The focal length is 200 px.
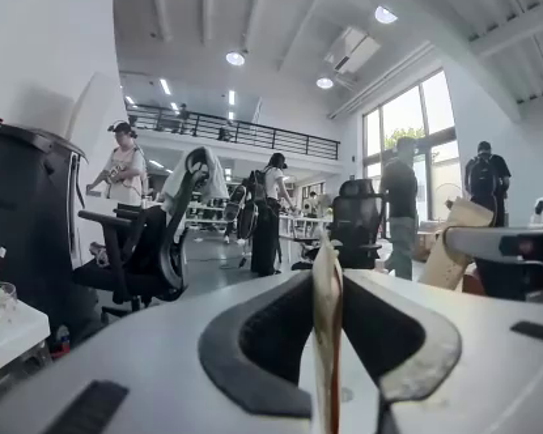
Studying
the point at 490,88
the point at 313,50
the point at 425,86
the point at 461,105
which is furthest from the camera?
the point at 313,50

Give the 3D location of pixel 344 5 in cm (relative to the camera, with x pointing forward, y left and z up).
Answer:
(267.5, -140.2, 482.7)

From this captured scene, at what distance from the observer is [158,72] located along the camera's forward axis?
5.061 metres

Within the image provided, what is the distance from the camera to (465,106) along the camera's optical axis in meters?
2.141

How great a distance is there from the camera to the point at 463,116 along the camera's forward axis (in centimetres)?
222.2

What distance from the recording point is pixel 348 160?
5.776m

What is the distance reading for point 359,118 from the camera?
5199 millimetres

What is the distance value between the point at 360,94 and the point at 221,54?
459.1 centimetres

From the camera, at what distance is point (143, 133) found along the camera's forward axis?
5202 mm

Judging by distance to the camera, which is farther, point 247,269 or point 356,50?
point 356,50

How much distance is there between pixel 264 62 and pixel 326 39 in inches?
87.33

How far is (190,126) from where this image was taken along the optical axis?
566.0 cm

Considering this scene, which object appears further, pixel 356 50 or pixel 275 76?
pixel 275 76

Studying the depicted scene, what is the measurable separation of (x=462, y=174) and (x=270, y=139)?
527.6 centimetres

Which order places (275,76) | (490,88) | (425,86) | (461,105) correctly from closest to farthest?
(490,88) → (461,105) → (425,86) → (275,76)

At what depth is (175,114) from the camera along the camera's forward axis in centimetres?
562.2

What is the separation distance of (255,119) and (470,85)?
590.3 centimetres

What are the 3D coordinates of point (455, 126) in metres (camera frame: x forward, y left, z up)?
(2.429, -3.498, 1.613)

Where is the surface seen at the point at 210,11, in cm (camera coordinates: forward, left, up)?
(362.7, 210.5, 532.1)

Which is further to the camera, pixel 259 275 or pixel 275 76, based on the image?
pixel 275 76

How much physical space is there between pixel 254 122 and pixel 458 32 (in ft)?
19.405

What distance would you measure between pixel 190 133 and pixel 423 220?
682.7cm

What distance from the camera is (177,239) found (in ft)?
3.870
